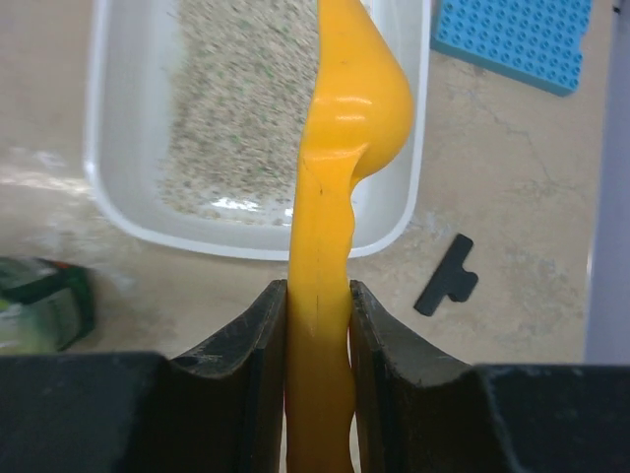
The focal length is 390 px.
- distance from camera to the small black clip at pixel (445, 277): 0.43 m.
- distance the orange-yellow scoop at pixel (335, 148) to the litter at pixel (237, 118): 0.27 m.
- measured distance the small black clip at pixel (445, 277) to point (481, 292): 0.06 m.
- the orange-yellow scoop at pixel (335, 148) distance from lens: 0.15 m.
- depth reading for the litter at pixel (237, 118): 0.39 m.
